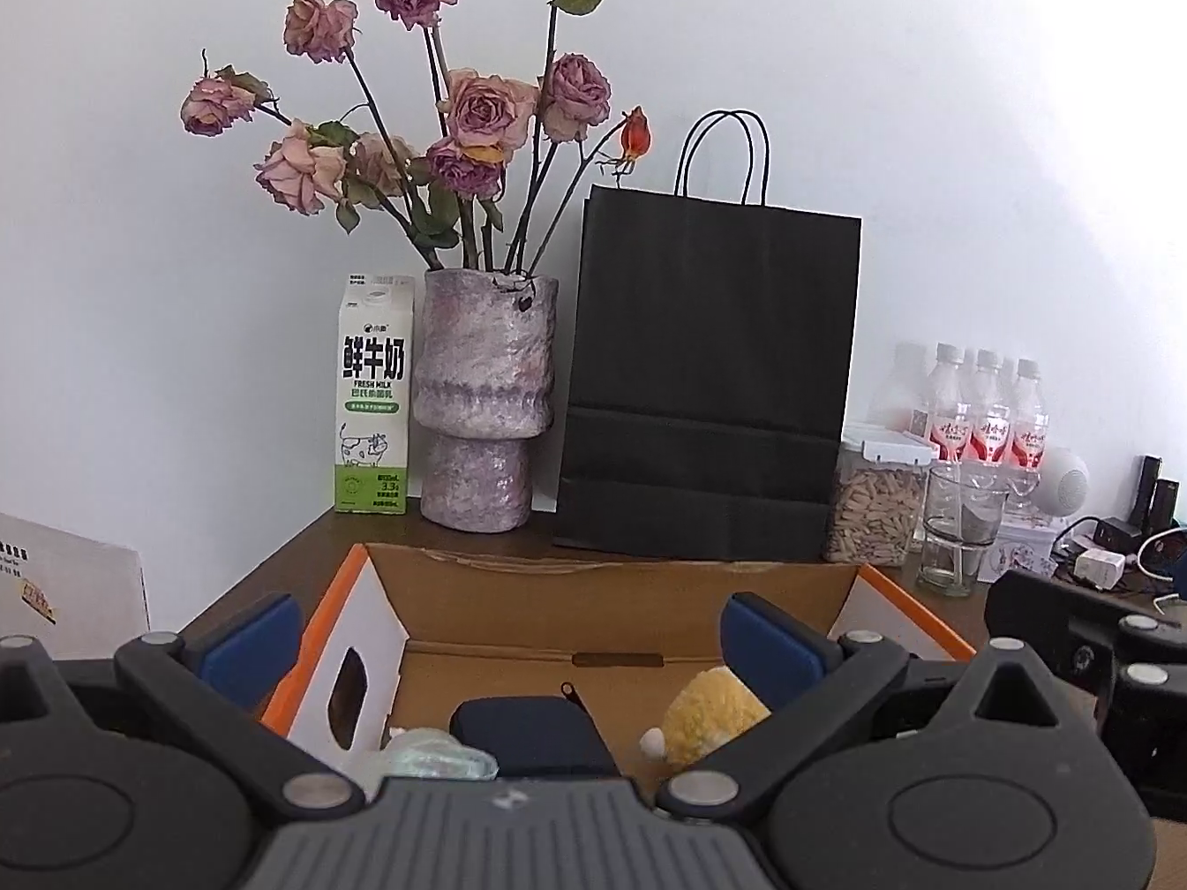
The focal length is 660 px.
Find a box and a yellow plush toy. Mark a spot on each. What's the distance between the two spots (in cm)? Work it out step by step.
Box: pixel (378, 305), depth ≈ 60.9 cm
Yellow plush toy: pixel (717, 707), depth ≈ 27.2 cm
Difference across the image ≈ 33.1 cm
Depth difference = 60.9 - 27.2 = 33.7 cm
Total distance = sqrt(difference across the image^2 + depth difference^2) = sqrt(33.1^2 + 33.7^2) = 47.2 cm
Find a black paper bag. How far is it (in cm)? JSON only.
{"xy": [711, 352], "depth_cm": 56.1}
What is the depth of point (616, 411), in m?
0.578
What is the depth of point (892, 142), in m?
0.583
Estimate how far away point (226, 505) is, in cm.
78.0
